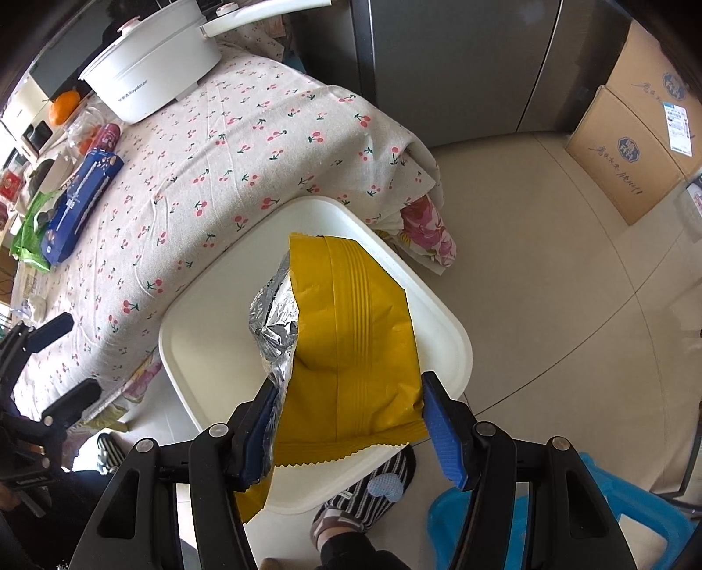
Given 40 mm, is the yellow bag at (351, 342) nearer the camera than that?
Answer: No
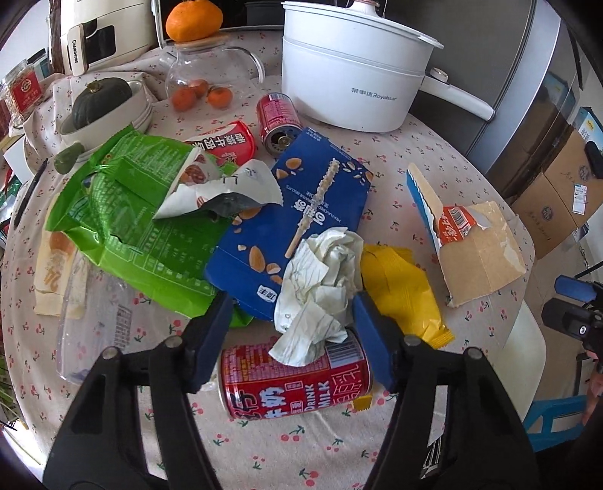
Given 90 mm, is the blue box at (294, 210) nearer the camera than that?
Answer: No
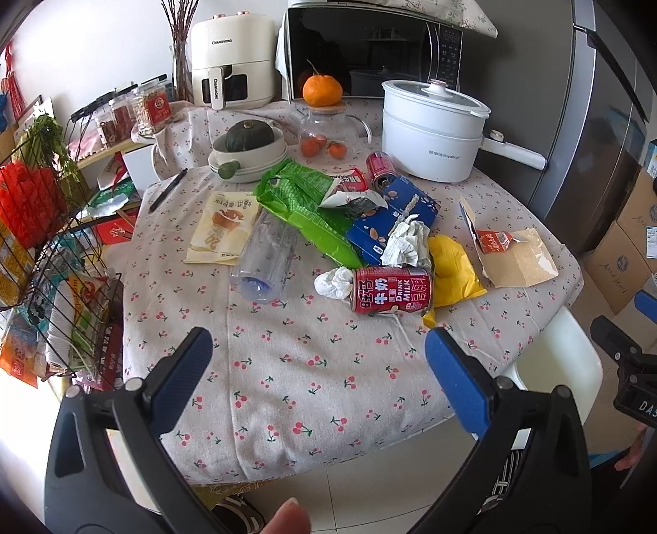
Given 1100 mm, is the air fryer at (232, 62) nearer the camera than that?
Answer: Yes
